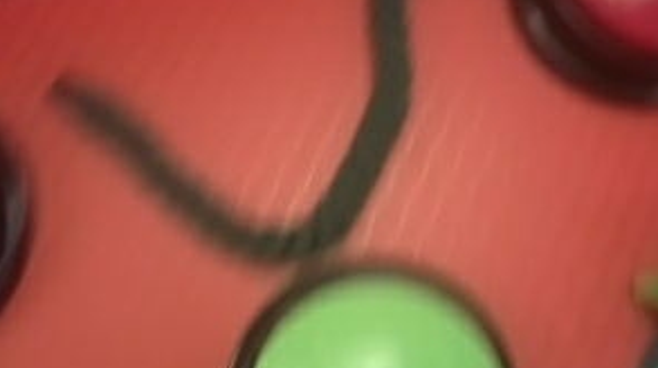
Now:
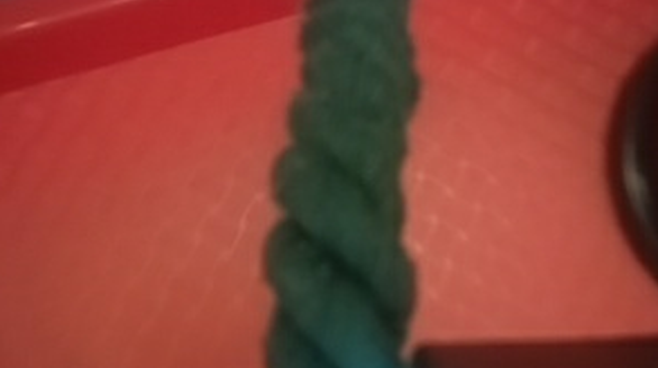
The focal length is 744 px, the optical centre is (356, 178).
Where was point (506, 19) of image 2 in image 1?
out of view
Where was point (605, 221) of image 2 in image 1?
[509, 39]
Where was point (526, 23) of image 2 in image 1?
out of view
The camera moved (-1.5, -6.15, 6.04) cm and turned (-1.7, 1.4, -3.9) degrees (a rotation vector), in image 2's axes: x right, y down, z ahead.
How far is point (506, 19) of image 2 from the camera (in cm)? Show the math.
In image 1: out of view, so can't triangulate
Depth ≈ 19.2 cm
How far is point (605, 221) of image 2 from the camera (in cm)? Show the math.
In image 1: (509, 39)
Lens distortion: small
Without the rotation = (509, 39) rotated by (1.7, -1.4, 3.9) degrees = (501, 27)
Shift in y = 27 - 221 = -194 px
Pixels from centre = 27 - 178 = -151 px
Depth = (focal length × move down - pixels from centre × move ahead) / shift = (744 × (-6.15) - (-151) × 6.04) / (-194) = (-4575.6 - (-912.04)) / (-194) = -3663.56 / (-194) = 18.9 cm
